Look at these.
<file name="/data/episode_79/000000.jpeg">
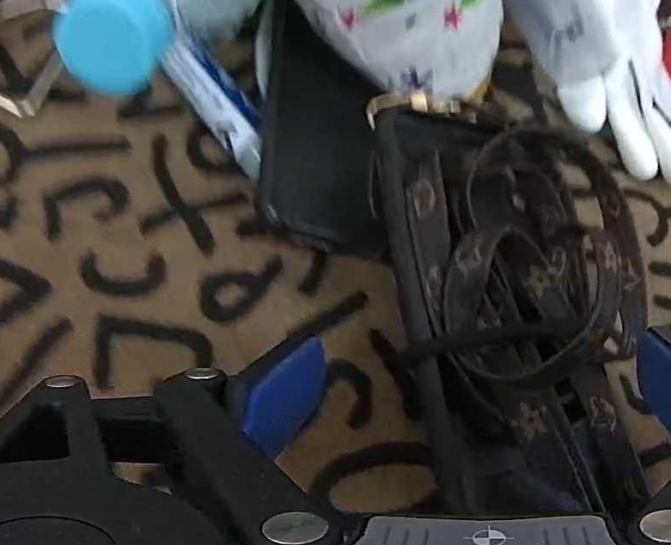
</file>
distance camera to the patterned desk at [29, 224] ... 181mm.
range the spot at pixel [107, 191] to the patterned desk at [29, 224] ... 28mm.
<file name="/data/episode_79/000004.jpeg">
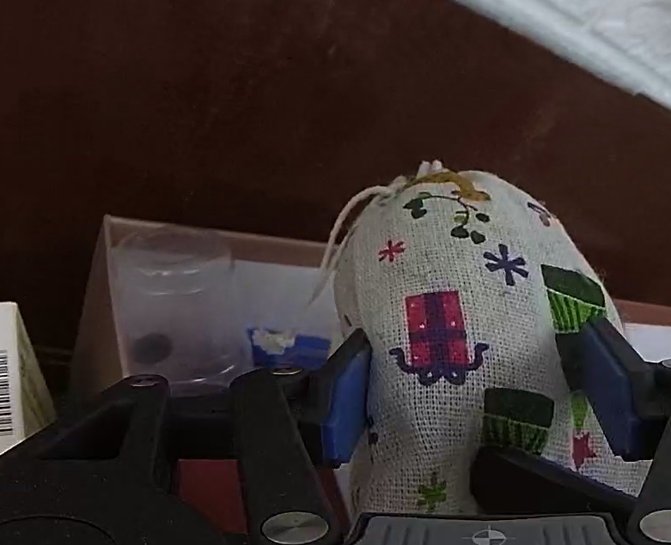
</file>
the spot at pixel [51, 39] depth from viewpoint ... 205mm.
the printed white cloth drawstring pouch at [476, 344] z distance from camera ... 137mm.
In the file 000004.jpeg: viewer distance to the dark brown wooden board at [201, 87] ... 238mm.
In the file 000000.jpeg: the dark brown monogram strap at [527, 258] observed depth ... 151mm.
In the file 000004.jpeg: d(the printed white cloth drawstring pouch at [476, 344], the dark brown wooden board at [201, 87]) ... 157mm.
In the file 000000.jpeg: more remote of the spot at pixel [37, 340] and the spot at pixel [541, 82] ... The spot at pixel [541, 82].
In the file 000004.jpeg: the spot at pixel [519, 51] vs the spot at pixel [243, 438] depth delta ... 185mm.
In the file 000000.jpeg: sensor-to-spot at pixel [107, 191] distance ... 193mm.
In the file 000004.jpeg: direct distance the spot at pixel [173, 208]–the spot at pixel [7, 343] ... 115mm.
